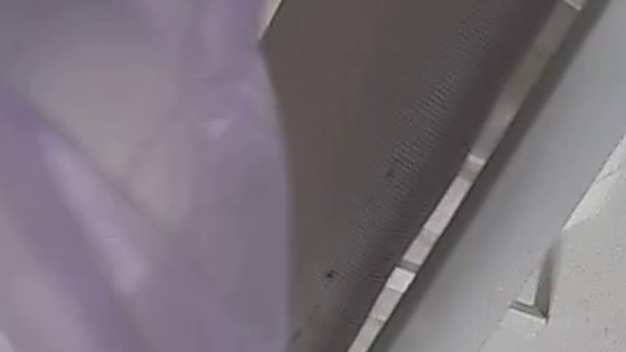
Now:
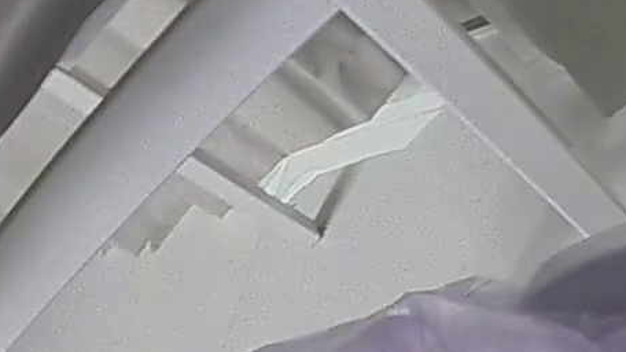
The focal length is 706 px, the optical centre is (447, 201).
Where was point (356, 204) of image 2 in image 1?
[571, 278]
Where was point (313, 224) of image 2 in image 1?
[536, 310]
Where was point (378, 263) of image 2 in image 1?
[622, 321]
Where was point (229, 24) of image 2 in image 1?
[613, 58]
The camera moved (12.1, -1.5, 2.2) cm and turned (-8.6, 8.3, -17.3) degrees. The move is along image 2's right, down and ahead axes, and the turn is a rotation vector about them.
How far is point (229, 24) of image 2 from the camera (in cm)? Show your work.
Match in image 1: (613, 58)
Lens distortion: too large to triangulate
Estimated depth ≈ 23.8 cm
